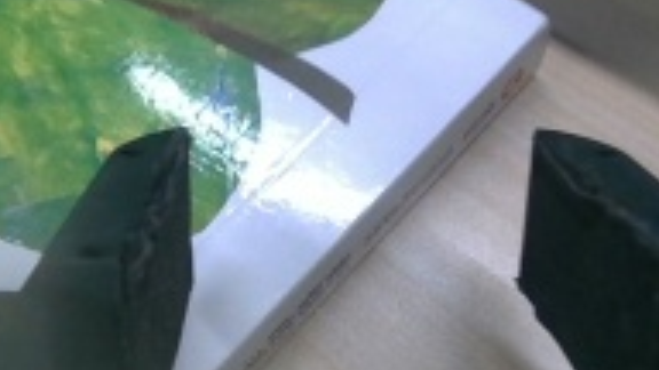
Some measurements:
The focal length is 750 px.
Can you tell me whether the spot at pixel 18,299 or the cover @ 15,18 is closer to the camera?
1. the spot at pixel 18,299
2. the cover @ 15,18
1
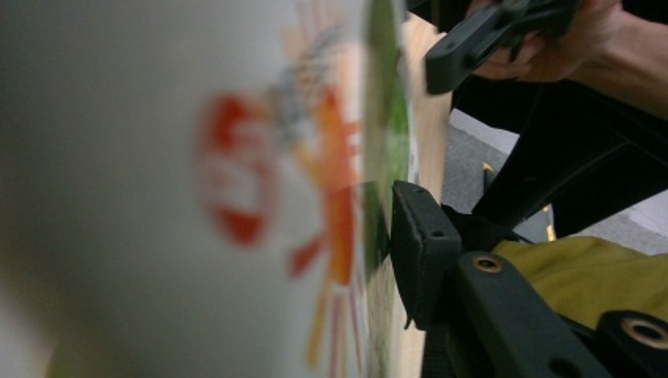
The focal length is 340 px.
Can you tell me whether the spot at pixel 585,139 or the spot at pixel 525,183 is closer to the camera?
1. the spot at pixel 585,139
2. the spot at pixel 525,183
1
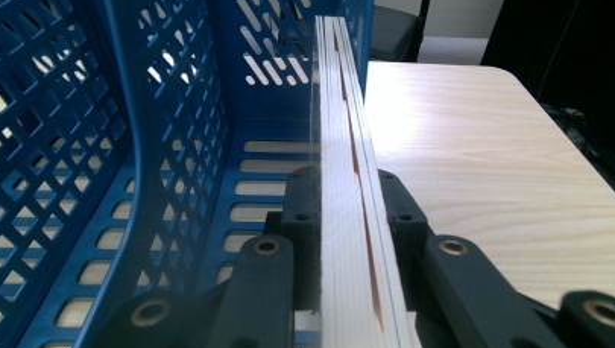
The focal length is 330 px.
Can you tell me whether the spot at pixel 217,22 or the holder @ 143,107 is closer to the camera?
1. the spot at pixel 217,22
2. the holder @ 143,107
2
